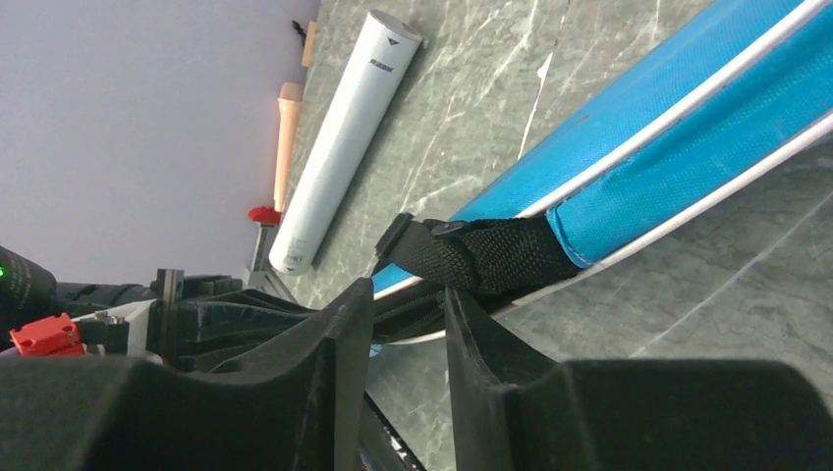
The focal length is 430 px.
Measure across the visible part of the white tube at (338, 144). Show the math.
True span ≈ 6.1 cm
Edge pixels: (318, 135), (361, 156)
Span in pixels = √((361 − 318)² + (156 − 135)²) = 48 px
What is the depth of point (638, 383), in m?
0.032
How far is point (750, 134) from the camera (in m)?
0.104
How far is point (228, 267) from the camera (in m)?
0.828
